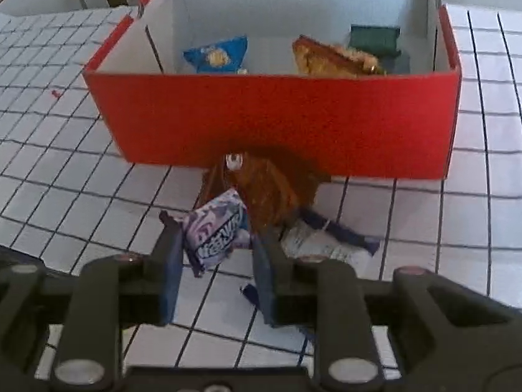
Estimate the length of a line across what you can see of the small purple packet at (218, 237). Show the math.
True span ≈ 1.9 cm
Edges: (200, 207), (229, 255)
Span in pixels = sqrt((229 - 200)^2 + (255 - 207)^2) = 56 px
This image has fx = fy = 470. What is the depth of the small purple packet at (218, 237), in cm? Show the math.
Distance from the camera = focal length * true span / span in pixels = 470 * 1.9 / 56 = 15.9 cm
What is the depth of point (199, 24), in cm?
54.3
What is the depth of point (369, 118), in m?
0.304
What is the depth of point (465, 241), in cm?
29.3
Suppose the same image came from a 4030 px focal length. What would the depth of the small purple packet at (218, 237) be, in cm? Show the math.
Distance from the camera = focal length * true span / span in pixels = 4030 * 1.9 / 56 = 136.7 cm
